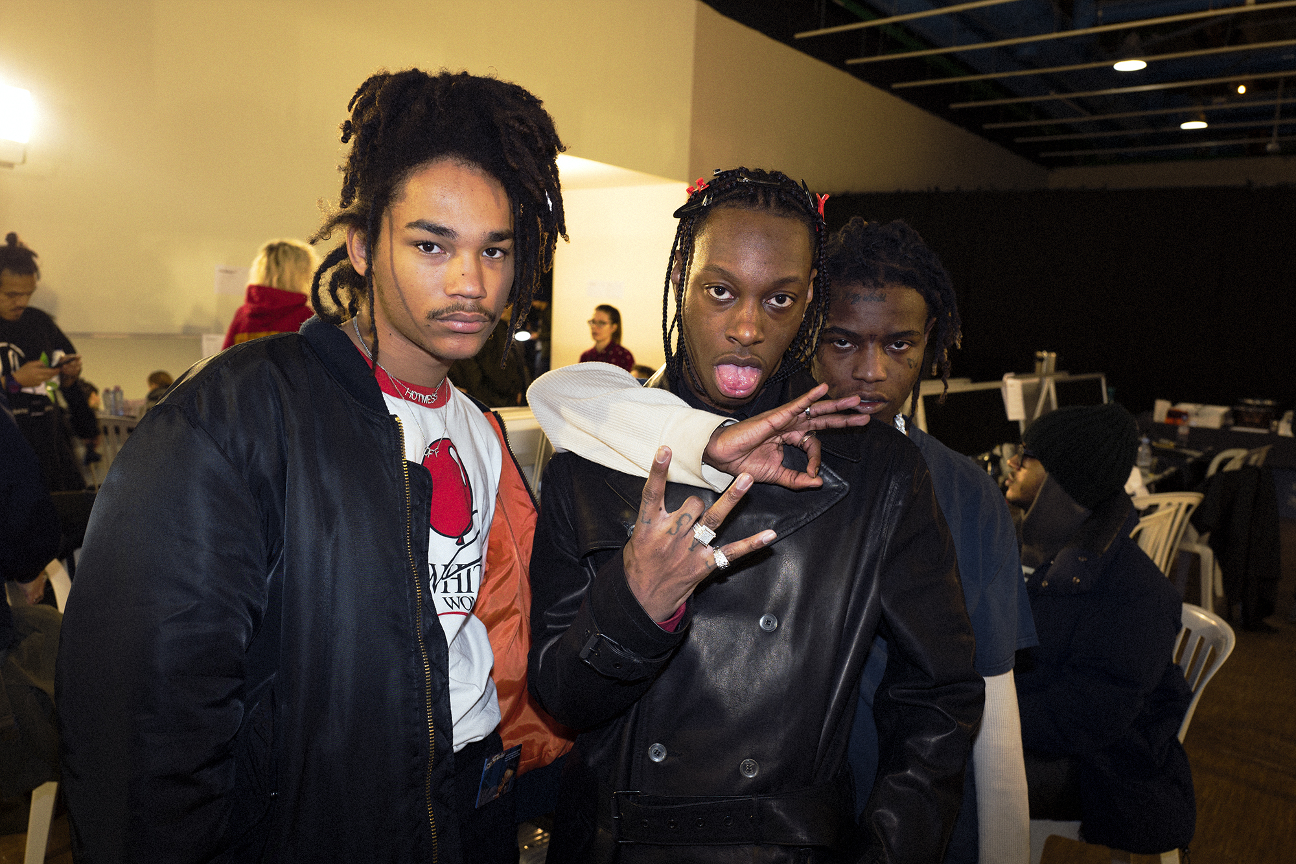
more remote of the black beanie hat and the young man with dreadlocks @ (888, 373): the black beanie hat
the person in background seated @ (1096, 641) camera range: 2.0 meters
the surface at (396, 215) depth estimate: 1.3 meters
